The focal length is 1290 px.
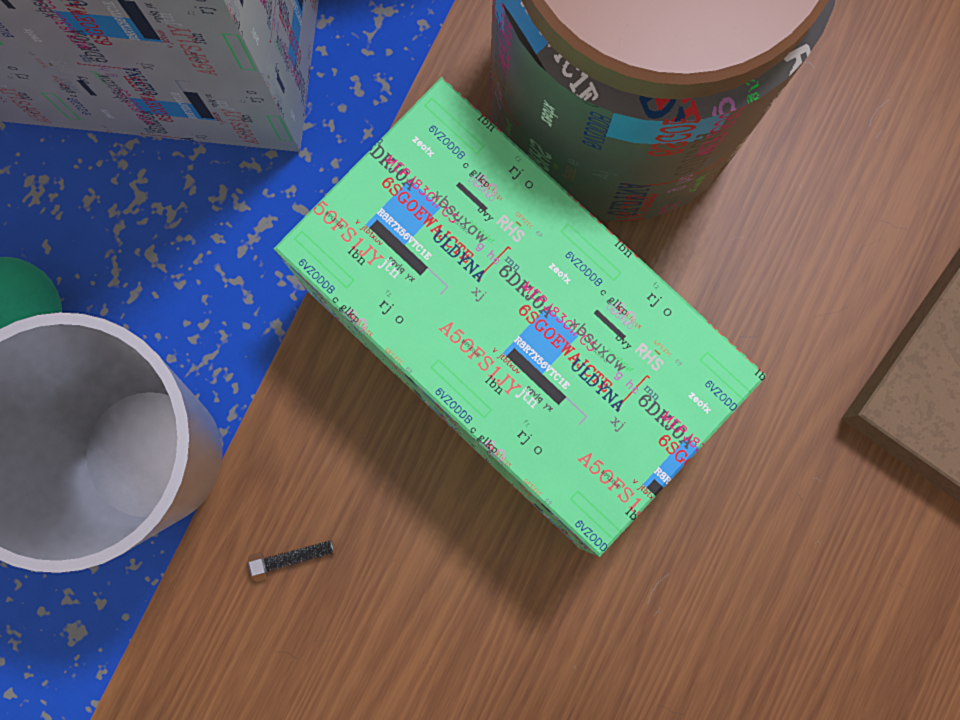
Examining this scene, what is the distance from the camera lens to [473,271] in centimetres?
36.0

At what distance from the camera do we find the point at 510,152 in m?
0.364

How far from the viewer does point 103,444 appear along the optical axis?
42.4 cm

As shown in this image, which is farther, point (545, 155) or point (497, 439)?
point (545, 155)

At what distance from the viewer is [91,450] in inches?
16.68

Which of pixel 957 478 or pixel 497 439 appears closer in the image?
pixel 497 439

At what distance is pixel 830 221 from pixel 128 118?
0.235m

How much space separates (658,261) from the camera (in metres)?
0.435

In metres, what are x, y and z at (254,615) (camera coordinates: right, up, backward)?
(-0.074, -0.083, -0.422)

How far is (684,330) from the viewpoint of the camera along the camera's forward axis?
358mm

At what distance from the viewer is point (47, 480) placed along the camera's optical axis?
1.281ft

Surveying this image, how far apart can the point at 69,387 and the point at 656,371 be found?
176mm

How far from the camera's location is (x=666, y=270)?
43.5cm

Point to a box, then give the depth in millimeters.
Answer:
(518, 318), 358 millimeters

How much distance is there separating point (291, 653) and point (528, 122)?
0.613 feet

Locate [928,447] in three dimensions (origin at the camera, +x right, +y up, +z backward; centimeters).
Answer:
(14.1, -2.8, -40.7)

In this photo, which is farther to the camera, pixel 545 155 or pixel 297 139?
pixel 297 139
